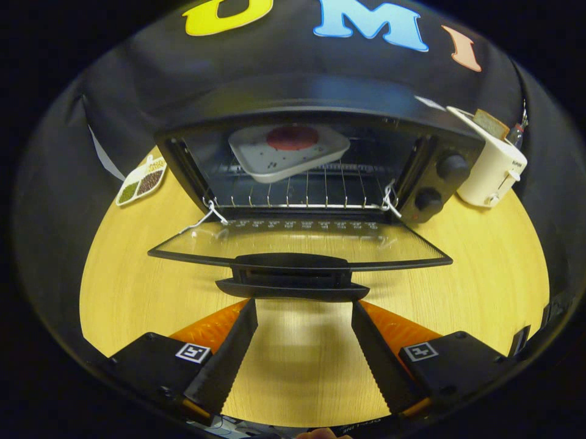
Q1. Estimate depth: pixel (391,317).
A1. 10.0 cm

Q2. Can you tell how far pixel (205,328) is from the camera?
A2. 9.2 cm

Q3. Estimate, in the real 3D scene, the distance from pixel (391,317) to pixel (157,270).
A3. 32.0 cm

Q4. What distance separates pixel (384,306) from the camera?
A4. 19.0 cm

Q5. i need the depth for pixel (157,270)
A5. 24.8 cm

Q6. how far is it pixel (384,306) to pixel (205,328)
A6. 19.3 cm

